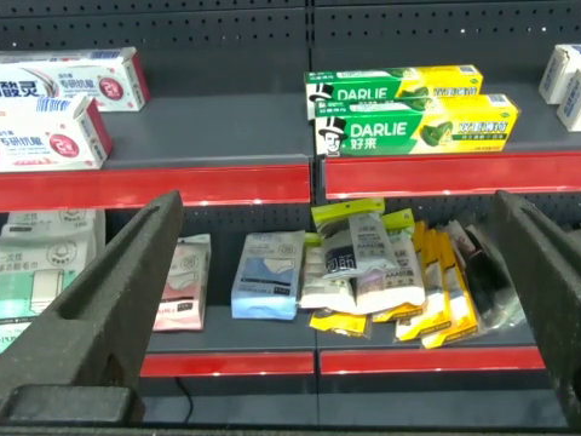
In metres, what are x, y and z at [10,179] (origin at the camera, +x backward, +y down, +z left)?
(-0.425, -0.039, 0.289)

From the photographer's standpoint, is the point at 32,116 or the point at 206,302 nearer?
the point at 32,116

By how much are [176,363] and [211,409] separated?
14.42 inches

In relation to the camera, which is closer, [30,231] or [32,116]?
[32,116]

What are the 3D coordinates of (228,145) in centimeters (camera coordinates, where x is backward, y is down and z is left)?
(-42.5, -7.5, 6.5)

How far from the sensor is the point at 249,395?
3.391 feet

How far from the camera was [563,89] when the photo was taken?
0.439 meters

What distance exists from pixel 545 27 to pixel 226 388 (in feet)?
3.335

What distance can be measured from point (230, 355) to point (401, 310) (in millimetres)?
310

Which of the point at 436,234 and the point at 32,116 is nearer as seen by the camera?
the point at 32,116

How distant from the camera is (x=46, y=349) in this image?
7.8 cm

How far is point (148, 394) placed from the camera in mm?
1051

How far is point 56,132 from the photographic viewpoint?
388 millimetres

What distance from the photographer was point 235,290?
75.0 cm

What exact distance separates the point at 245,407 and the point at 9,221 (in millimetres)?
676

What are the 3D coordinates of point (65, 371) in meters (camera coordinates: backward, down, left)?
(-0.074, 0.028, 0.040)

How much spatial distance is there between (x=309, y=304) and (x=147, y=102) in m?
0.427

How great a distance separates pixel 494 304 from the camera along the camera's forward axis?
27.19 inches

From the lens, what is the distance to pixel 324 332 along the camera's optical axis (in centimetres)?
72.5

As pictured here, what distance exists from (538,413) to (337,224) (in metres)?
0.669

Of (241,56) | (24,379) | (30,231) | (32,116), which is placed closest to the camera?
(24,379)

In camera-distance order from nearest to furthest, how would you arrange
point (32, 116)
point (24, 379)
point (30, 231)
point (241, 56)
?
point (24, 379) < point (32, 116) < point (241, 56) < point (30, 231)

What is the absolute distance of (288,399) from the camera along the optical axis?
1.020m
